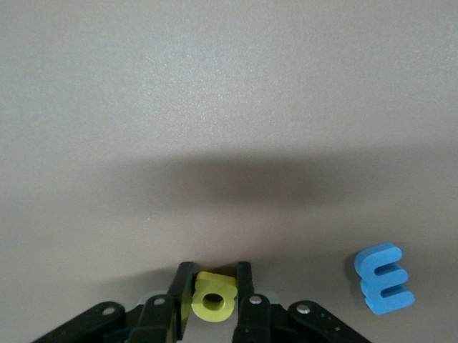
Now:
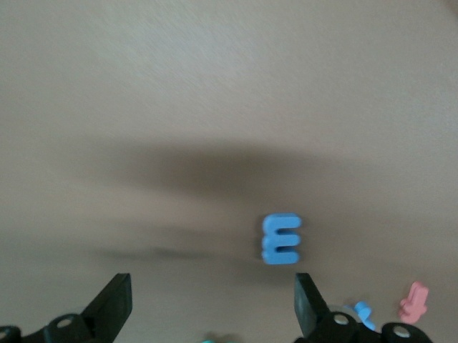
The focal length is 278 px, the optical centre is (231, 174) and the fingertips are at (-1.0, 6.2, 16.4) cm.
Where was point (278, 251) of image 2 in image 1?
[385, 295]
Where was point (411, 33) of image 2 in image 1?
out of view
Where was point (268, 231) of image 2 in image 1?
[364, 274]
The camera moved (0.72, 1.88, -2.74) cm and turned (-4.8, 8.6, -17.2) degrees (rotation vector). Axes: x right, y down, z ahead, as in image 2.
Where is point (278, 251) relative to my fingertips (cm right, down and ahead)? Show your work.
In image 1: (385, 295)
Lens distortion: small
Corrected for the turn = (385, 295) rotated by (4.8, -8.6, 17.2) degrees = (296, 293)
Shift in y = 293 - 251 = 42 px
Pixels from centre = 293 - 174 = 119 px
Depth = (focal length · move down - pixels from centre · move ahead) / shift = (278 · 1.88 - 119 · (-2.74)) / 42 = (522.64 - (-326.06)) / 42 = 848.7 / 42 = 20.2 cm
Right of the camera = (x - centre x) · depth / focal length = (278 - 231) · 20.2 / 278 = 3.4 cm
Down from the camera = (y - centre y) · depth / focal length = (251 - 174) · 20.2 / 278 = 5.6 cm
Offset = (right, down, depth) - fingertips = (3.4, 5.6, 20.2) - (-1.0, 6.2, 16.4) = (4.4, -0.6, 3.8) cm
Between the fingers? no
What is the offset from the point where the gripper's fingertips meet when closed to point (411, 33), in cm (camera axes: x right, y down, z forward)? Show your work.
In image 1: out of view, so can't triangulate
Depth by eye ≈ 17.3 cm
Right of the camera ≈ 11.3 cm
Down from the camera ≈ -8.9 cm
Offset = (right, down, depth) - fingertips = (11.3, -8.9, 17.3) - (-1.0, 6.2, 16.4) = (12.3, -15.1, 0.9) cm
Between the fingers? no
